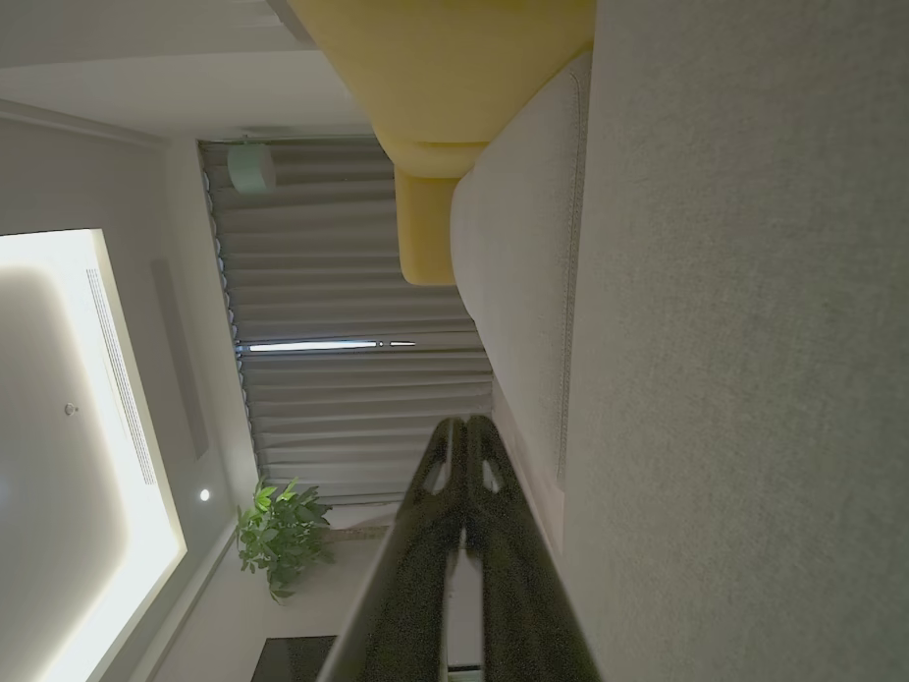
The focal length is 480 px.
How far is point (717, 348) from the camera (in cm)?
18.8
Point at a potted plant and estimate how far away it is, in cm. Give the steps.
Position in the image: (283, 536)
Edge pixels: (280, 488), (288, 596)
Span in the image = sqrt((288 - 280)^2 + (596 - 488)^2) = 108 px
Actual span: about 76.0 cm
Depth = focal length * actual span / span in the image = 480 * 76.0 / 108 = 337.8 cm
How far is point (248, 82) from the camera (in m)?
1.885
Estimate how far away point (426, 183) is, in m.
2.615
